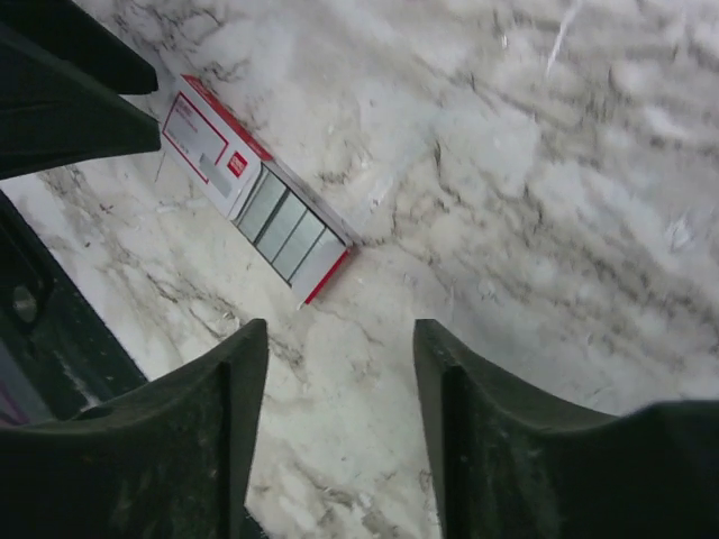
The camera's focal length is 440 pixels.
camera range to the point at [231, 29] = 21.7 cm.
range to the point at [117, 293] = 30.3 cm.
distance from camera to the point at [115, 117] = 17.7 cm.
depth at the point at [560, 211] = 16.3 cm.
lens-to-point at [199, 445] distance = 8.3 cm.
